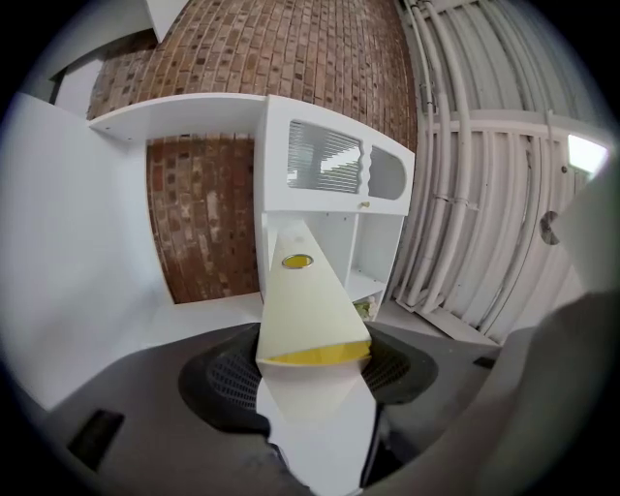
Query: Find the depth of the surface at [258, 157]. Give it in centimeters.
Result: approximately 40.8 centimeters
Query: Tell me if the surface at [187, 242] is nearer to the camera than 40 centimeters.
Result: nope
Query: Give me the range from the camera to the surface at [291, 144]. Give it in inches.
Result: approximately 12.9 inches
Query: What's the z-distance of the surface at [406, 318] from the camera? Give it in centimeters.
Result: approximately 127.8 centimeters
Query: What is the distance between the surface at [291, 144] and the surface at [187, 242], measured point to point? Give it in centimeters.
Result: approximately 59.6 centimeters
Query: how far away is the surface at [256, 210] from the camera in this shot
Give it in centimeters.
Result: approximately 49.8 centimeters
